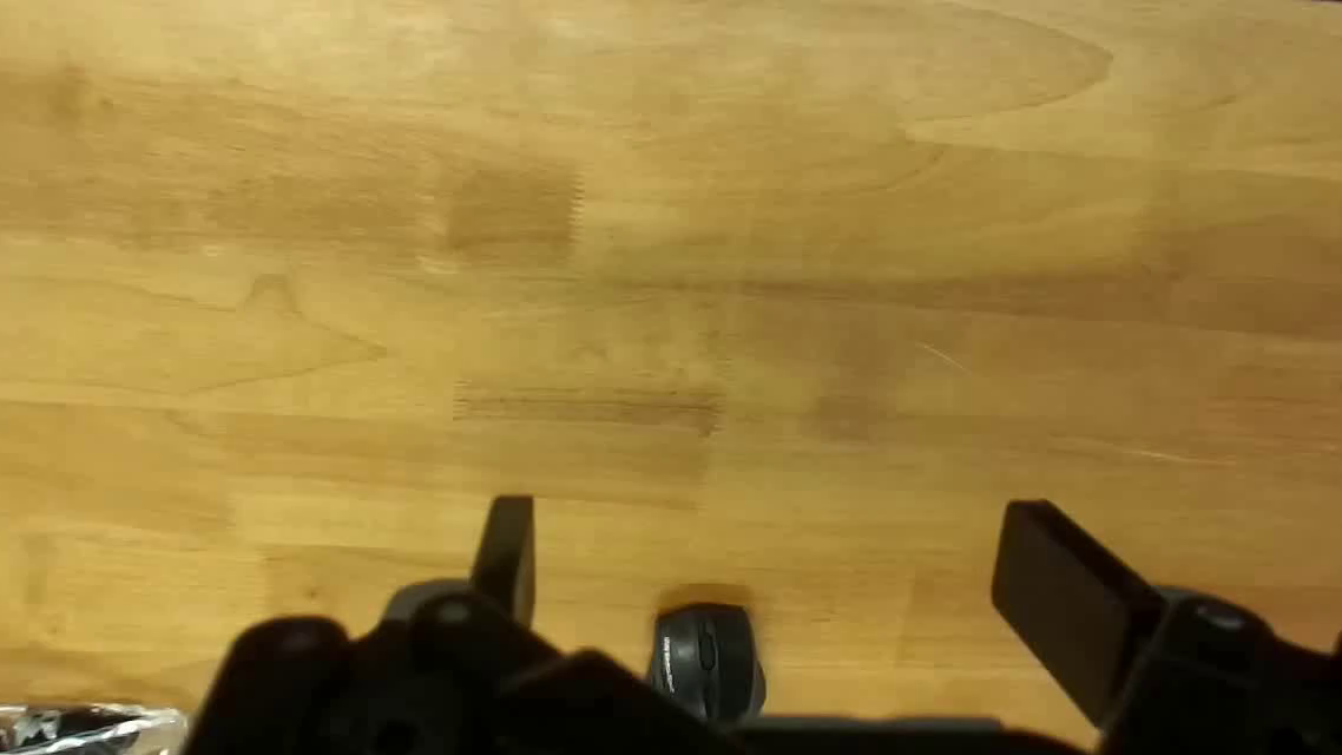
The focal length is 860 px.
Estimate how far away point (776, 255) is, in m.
0.41
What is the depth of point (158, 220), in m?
0.39
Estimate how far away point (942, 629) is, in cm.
51.2
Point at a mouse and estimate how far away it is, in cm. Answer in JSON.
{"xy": [706, 660], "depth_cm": 47.8}
